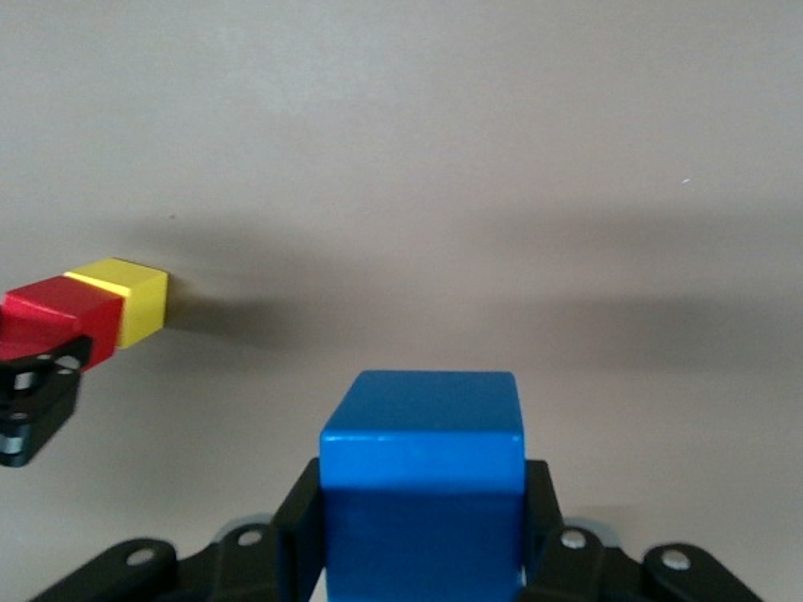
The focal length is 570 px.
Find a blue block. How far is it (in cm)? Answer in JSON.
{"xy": [422, 448], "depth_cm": 13.1}
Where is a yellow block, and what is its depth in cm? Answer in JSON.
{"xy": [137, 284], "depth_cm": 41.2}
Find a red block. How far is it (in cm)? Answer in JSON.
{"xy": [47, 313], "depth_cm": 34.8}
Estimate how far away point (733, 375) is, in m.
0.438
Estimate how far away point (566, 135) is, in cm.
39.8
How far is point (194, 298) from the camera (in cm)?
45.1
